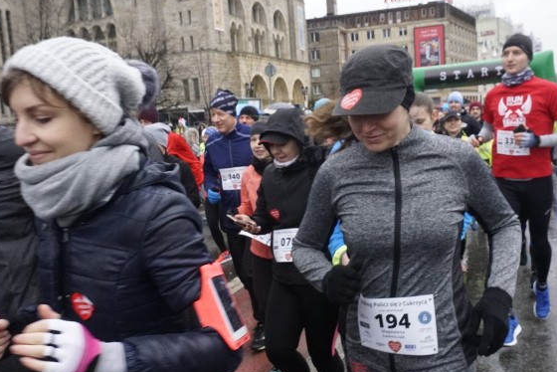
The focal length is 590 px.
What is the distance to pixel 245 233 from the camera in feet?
12.5

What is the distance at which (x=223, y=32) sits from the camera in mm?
59392

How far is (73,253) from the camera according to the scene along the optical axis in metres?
1.70

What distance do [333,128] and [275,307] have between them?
123 cm

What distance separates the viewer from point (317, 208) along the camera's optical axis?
2408 millimetres

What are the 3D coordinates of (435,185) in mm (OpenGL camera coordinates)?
(571, 1, -2116)

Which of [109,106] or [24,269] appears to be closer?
[109,106]

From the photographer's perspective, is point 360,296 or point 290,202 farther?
point 290,202

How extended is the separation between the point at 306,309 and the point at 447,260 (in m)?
1.47

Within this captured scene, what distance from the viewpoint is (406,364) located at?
211 cm

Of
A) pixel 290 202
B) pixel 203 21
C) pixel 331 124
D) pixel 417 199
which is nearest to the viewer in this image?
pixel 417 199

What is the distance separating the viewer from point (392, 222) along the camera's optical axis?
209cm

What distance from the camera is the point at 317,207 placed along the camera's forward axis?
2406mm

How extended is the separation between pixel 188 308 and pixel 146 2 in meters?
59.4

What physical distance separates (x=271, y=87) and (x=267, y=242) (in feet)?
197

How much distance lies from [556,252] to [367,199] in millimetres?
6262

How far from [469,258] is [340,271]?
578 cm

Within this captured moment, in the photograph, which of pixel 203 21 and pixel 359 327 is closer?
pixel 359 327

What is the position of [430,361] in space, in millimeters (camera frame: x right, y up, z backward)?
(549, -635, -2082)

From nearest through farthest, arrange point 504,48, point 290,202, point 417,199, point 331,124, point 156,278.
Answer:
1. point 156,278
2. point 417,199
3. point 331,124
4. point 290,202
5. point 504,48

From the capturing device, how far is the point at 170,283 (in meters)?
1.60

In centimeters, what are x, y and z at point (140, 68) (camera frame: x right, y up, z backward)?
(-82, 70, -357)

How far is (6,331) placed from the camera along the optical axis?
5.19 feet
